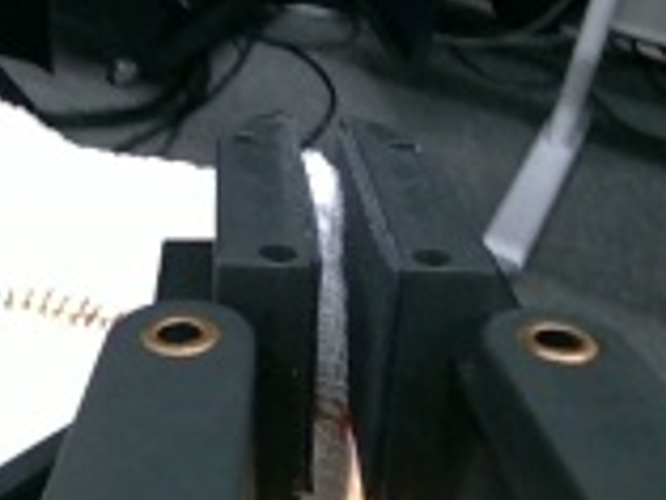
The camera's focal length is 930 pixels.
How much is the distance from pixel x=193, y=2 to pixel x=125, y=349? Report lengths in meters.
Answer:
The straight-line distance between pixel x=193, y=2 and pixel x=125, y=349 is 1.686m.
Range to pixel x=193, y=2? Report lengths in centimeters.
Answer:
Pixel x=193, y=2 appears at a camera distance of 166.9cm.
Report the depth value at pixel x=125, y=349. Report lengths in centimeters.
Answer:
Pixel x=125, y=349 has a depth from the camera of 6.9cm.
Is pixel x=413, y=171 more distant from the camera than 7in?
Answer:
nope
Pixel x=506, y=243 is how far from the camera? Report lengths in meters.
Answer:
Pixel x=506, y=243 sits 1.395m from the camera.
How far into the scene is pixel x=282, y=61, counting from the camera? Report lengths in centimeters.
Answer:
Looking through the camera, pixel x=282, y=61 is about 179.3cm away.
